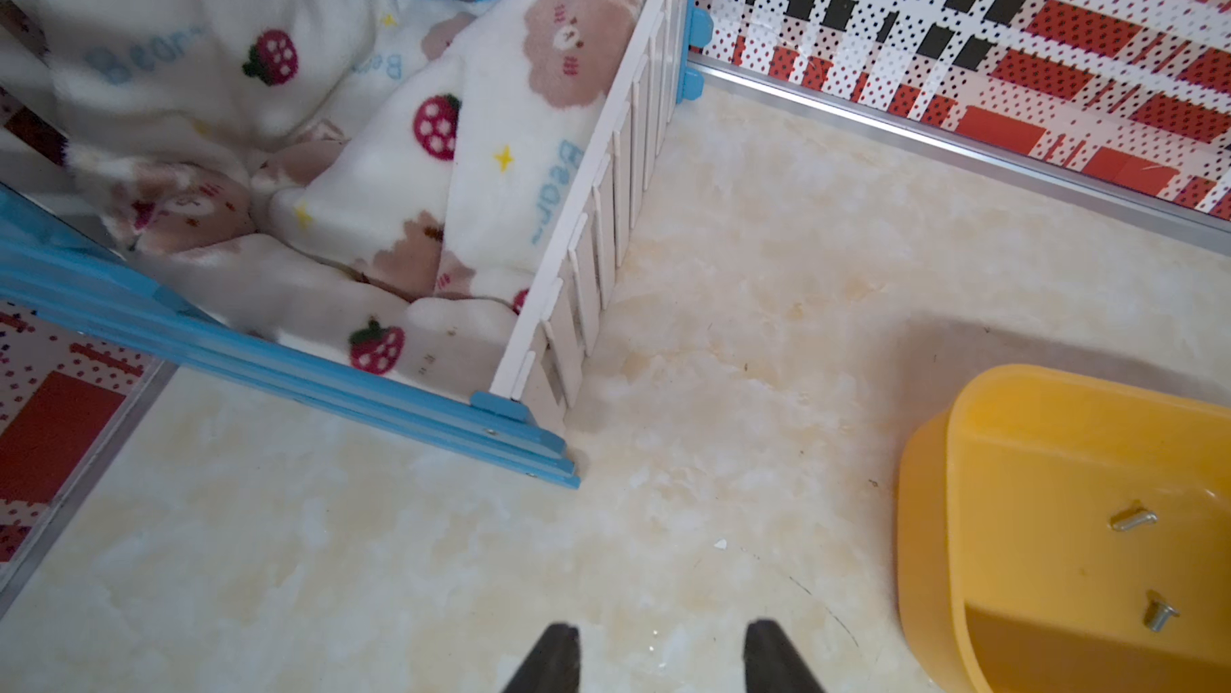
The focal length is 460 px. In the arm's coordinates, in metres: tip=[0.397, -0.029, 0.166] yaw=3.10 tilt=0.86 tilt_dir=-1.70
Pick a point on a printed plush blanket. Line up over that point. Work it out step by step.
Printed plush blanket: at (381, 224)
Spot straight below the gripper: (626, 612)
Gap right in the image ≈ -0.138 m
Gap up in the image ≈ 0.180 m
Image right, in the arm's axes = (cos(yaw), sin(yaw)) = (cos(3.10), sin(3.10)) = (-0.999, 0.042)
Image up, in the arm's axes = (-sin(yaw), cos(yaw)) = (-0.042, -0.999)
Move = gap right · image right + gap up · image up = -0.138 · (-0.999, 0.042) + 0.180 · (-0.042, -0.999) = (0.130, -0.186) m
New position = tip + move = (0.397, -0.029) + (0.130, -0.186) = (0.527, -0.215) m
Length of the move = √(0.130² + (-0.186)²) = 0.227 m
Lined up before moving (within 0.02 m)? 0.227 ≥ 0.02, so no
